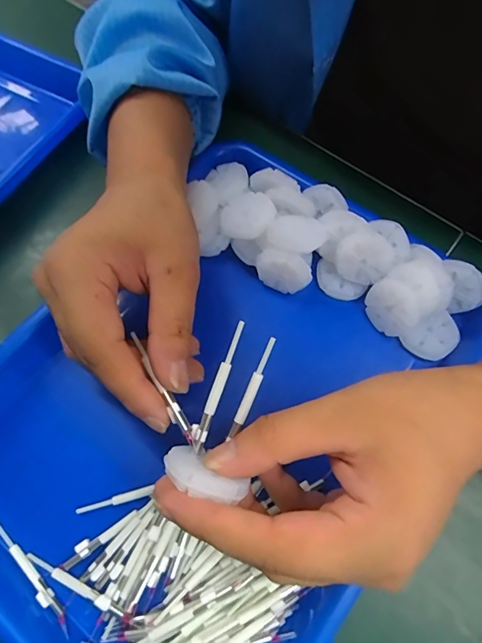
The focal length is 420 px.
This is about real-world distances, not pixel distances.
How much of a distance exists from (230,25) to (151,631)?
15.53 inches

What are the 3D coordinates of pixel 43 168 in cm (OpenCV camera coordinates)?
(-17.0, -13.1, 35.9)

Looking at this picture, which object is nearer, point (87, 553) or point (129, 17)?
point (87, 553)

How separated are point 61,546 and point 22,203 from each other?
262 mm

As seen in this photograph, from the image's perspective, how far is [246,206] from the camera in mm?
293

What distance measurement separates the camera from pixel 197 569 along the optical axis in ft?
0.747

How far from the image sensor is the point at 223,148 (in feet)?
1.052

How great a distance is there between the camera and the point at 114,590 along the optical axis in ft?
0.753

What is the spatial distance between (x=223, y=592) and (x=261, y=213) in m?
0.228

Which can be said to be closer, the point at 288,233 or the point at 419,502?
the point at 419,502

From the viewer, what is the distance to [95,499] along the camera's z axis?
0.822ft

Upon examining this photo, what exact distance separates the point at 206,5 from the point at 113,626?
400mm

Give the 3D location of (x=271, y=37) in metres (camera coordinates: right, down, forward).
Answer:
(0.022, -0.207, 0.304)

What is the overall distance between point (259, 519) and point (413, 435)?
70 mm

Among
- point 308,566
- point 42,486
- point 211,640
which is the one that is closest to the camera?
point 308,566

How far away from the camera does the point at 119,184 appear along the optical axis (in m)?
0.234

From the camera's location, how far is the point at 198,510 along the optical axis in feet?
0.537

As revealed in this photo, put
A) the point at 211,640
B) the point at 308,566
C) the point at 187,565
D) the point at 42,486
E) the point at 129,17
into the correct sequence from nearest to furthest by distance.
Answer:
the point at 308,566 < the point at 211,640 < the point at 187,565 < the point at 42,486 < the point at 129,17

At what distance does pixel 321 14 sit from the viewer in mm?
246

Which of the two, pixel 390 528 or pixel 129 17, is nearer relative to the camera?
pixel 390 528

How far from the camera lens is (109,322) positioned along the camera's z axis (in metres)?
0.188

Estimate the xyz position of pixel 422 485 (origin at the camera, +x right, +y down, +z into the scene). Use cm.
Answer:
(6.9, 6.2, 15.8)

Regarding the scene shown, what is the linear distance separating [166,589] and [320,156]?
0.338m
